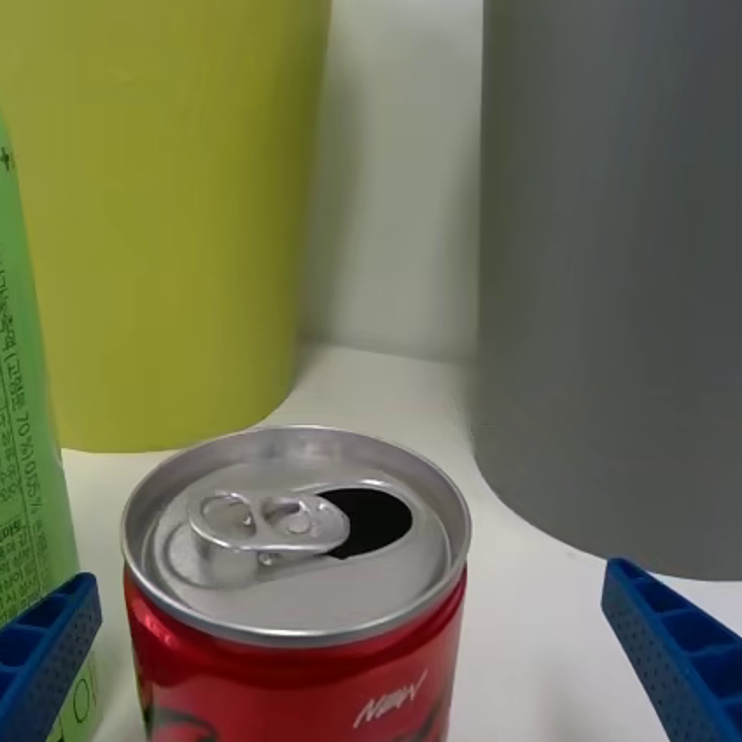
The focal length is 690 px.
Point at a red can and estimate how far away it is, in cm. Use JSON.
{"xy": [294, 643], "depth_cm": 8.5}
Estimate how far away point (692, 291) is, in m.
0.21
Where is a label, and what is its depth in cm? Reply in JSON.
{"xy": [4, 522], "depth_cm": 13.8}
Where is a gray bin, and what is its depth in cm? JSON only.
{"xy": [627, 356], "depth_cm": 23.2}
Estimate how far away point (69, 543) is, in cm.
16.5
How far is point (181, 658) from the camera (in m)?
0.09
